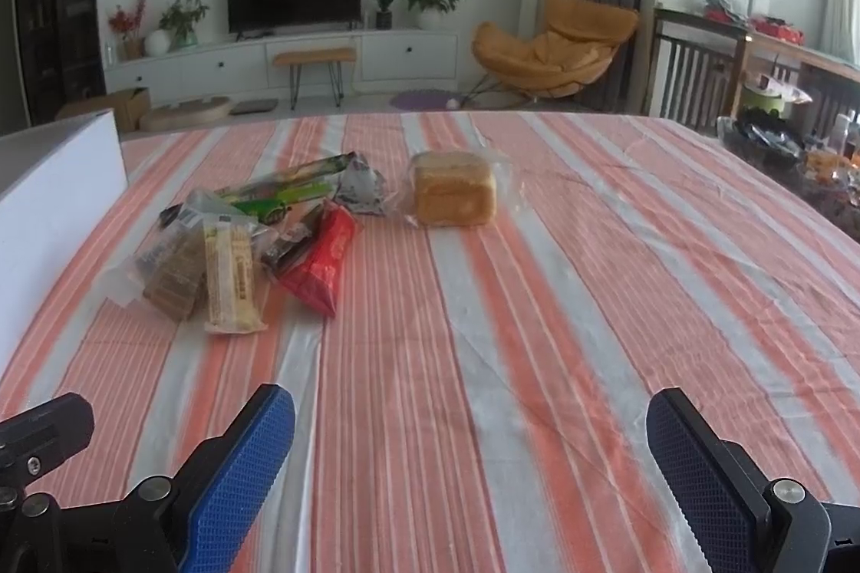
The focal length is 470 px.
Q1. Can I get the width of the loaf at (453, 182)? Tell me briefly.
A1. 2.8 inches

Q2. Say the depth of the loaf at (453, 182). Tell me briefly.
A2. Roughly 15.5 inches.

